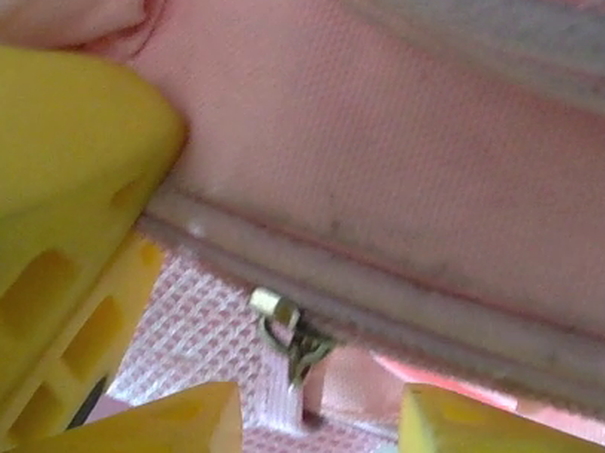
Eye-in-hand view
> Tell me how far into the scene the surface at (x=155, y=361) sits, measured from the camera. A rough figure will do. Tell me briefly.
The z-distance from the camera to the surface at (x=155, y=361) is 12 cm.
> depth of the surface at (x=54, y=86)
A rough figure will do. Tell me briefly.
The z-distance from the camera to the surface at (x=54, y=86) is 7 cm.
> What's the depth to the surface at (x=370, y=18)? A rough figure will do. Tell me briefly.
From the viewpoint of this photo, the surface at (x=370, y=18) is 7 cm away.
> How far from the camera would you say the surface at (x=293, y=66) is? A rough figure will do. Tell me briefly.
The distance from the camera to the surface at (x=293, y=66) is 8 cm.
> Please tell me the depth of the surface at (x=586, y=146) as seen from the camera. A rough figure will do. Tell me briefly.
The range from the camera to the surface at (x=586, y=146) is 7 cm.
